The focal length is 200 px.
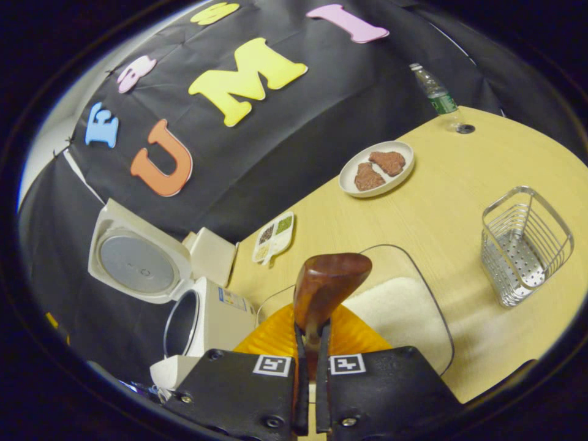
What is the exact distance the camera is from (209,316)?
0.784ft

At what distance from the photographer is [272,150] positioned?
63.7 cm

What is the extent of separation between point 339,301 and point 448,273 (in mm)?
208

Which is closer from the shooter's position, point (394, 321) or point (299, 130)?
point (394, 321)

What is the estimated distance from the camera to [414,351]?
0.055 m

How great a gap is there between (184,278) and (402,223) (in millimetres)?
449

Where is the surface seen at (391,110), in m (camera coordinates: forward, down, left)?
(0.504, -0.427, -0.320)

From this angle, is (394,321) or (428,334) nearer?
(428,334)

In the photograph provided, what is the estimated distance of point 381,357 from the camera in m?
0.057

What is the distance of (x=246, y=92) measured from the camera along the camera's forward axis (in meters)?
0.524

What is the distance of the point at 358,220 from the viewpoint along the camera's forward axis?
0.393 m

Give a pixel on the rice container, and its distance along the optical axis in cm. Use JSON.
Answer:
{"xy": [405, 306], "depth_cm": 19.4}

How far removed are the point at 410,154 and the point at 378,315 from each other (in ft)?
1.313

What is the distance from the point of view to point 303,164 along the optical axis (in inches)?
25.89

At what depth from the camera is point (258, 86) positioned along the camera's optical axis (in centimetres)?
51.1

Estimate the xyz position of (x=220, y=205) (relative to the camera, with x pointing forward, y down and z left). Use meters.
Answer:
(0.758, -0.070, 0.298)

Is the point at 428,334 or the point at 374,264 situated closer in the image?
the point at 428,334

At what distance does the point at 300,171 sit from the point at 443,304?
2.020 ft
